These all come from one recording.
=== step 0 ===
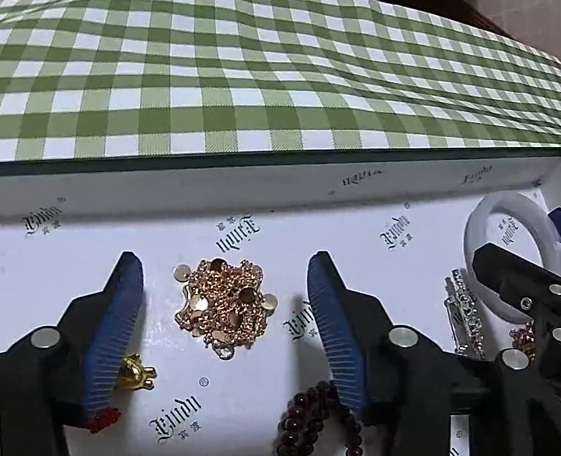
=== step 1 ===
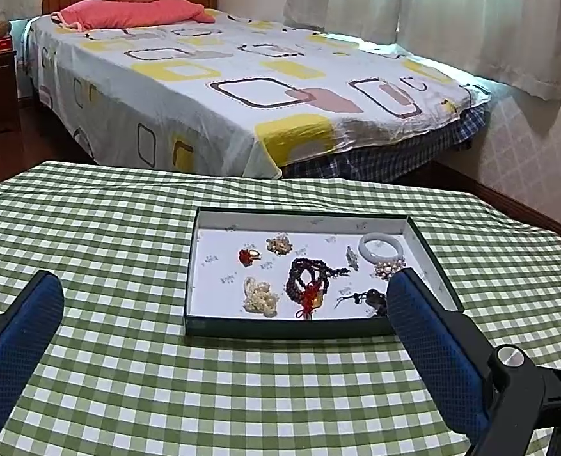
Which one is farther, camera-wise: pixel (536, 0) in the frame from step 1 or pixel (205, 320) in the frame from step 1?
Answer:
Pixel (536, 0) in the frame from step 1
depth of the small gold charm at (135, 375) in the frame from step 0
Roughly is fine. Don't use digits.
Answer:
Twelve centimetres
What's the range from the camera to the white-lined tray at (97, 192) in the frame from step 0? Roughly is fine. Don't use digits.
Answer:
Thirteen centimetres
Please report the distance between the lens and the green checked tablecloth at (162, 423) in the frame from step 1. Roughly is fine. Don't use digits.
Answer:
Thirty-two centimetres
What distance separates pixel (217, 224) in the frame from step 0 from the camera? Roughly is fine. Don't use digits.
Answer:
Fifteen centimetres
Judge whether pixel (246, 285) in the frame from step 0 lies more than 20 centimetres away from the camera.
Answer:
No
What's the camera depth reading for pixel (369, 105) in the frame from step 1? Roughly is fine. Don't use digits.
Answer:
One hundred eight centimetres
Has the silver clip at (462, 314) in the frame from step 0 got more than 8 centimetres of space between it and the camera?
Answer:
Yes
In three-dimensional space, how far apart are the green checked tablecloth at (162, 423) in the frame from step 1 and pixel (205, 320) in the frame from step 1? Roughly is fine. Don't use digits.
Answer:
Twelve centimetres
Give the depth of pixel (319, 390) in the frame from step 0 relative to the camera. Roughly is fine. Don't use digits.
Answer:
Thirteen centimetres
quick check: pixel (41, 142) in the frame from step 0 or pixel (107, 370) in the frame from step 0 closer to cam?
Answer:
Pixel (107, 370) in the frame from step 0
